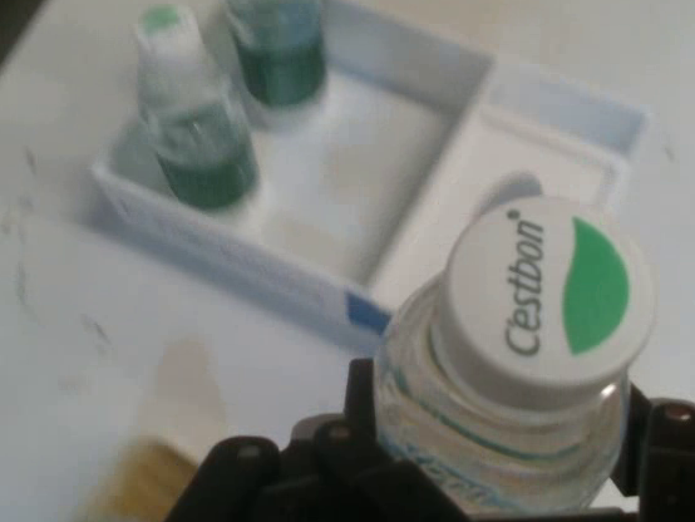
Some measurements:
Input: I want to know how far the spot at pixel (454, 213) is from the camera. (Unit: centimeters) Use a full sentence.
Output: The distance from the camera to the spot at pixel (454, 213) is 47.7 centimeters.
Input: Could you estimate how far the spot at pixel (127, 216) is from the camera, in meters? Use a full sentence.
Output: Measured from the camera, the spot at pixel (127, 216) is 0.531 meters away.
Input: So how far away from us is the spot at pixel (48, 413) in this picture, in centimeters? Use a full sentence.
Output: The camera is separated from the spot at pixel (48, 413) by 49.2 centimeters.
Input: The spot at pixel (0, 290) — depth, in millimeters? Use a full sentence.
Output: The z-distance from the camera to the spot at pixel (0, 290) is 525 millimeters.
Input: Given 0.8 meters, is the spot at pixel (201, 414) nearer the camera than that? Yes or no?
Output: Yes.
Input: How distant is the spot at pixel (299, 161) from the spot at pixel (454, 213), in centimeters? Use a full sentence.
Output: The distance from the spot at pixel (454, 213) to the spot at pixel (299, 161) is 14.2 centimeters.
